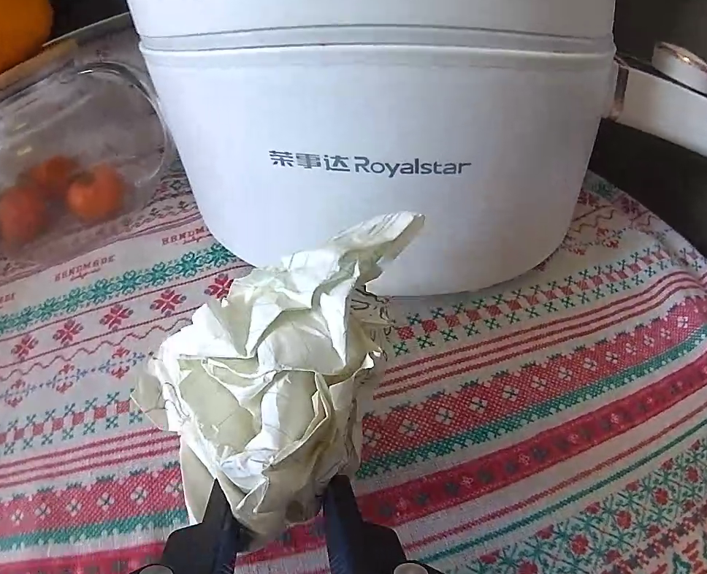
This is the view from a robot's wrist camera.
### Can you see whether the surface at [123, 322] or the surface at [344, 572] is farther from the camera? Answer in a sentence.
It's the surface at [123, 322].

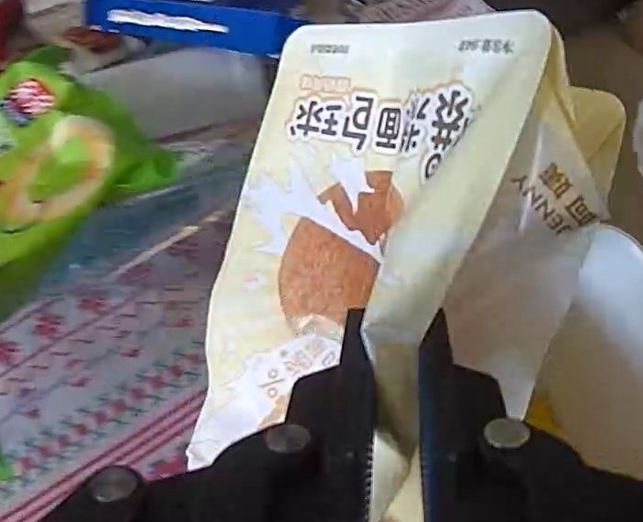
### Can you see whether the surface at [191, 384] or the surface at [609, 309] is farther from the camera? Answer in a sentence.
It's the surface at [609, 309].

